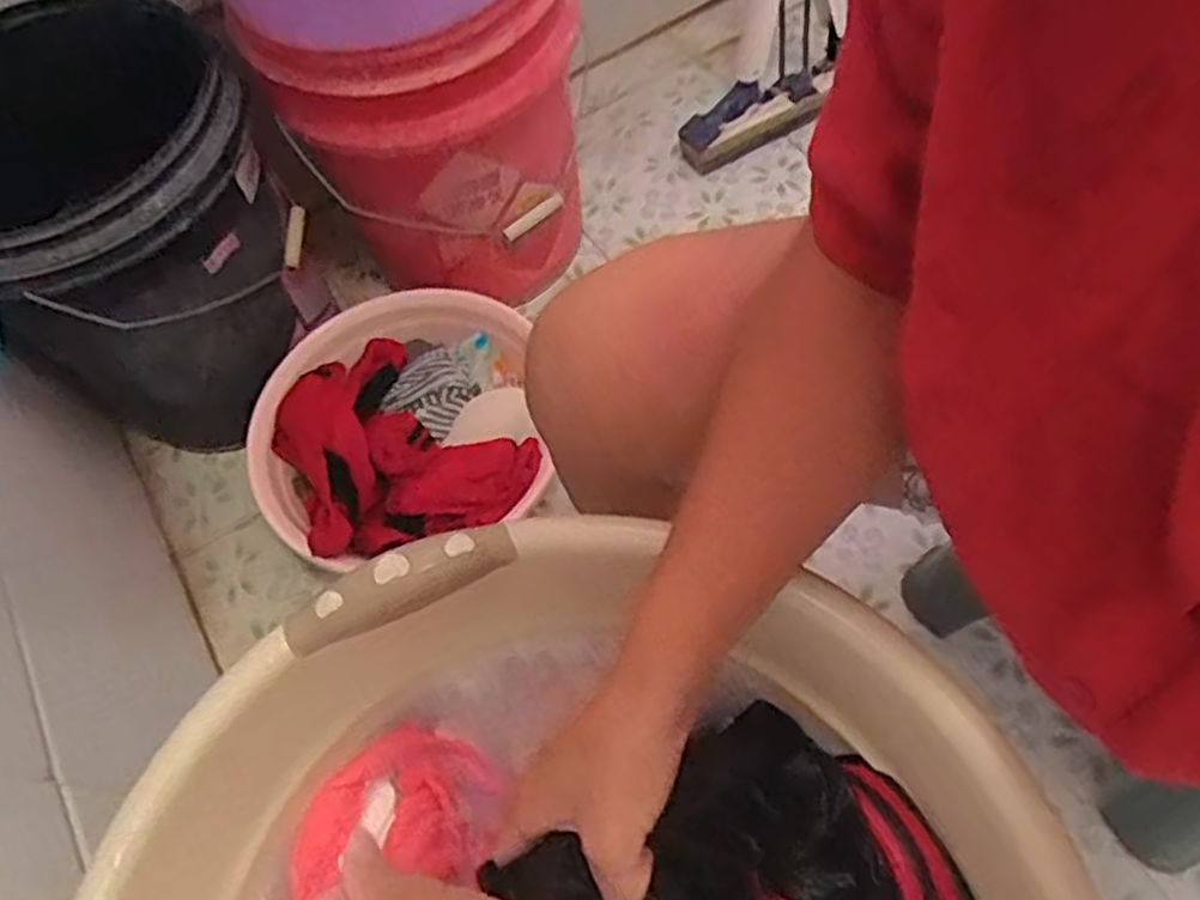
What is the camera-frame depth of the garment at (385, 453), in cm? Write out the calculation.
Opposite edges: (271, 450), (541, 450)
Real size across the line of sight ≈ 27.2 cm
Size in the image = 541 - 271 = 270 px
Focal length ≈ 840 px
Distance = focal length × real size / size in the image = 840 × 27.2 / 270 = 84.6 cm
